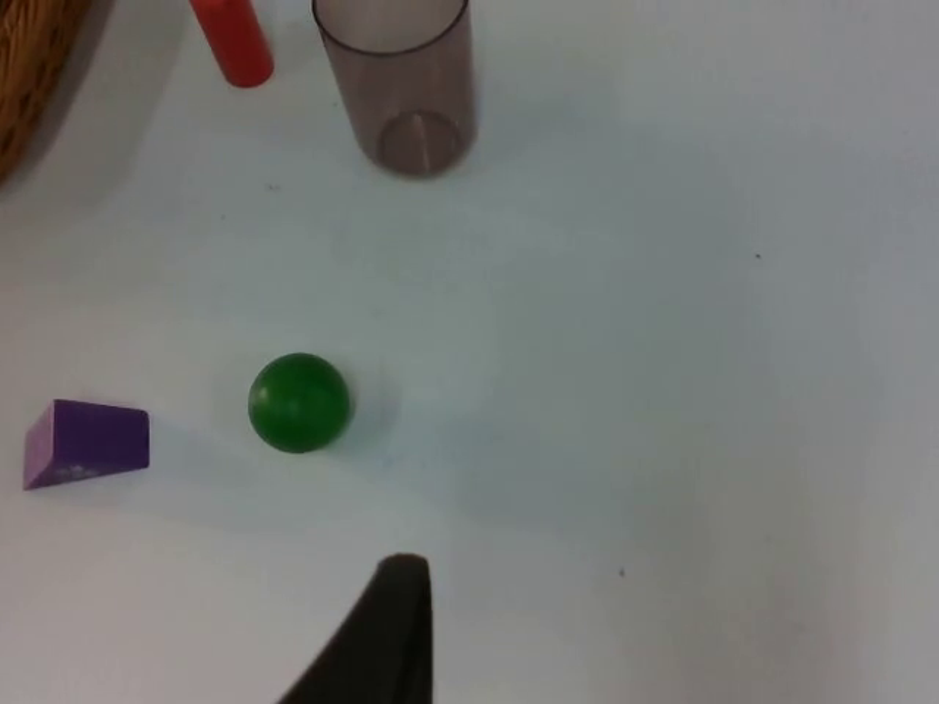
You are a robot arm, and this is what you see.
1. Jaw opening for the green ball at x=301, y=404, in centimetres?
4.4 cm
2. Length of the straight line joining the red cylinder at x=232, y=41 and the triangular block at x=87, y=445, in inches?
8.9 in
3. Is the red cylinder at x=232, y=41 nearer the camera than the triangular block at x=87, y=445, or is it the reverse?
the triangular block
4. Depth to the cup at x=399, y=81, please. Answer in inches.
15.6 in
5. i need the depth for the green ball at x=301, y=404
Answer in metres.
0.383 m
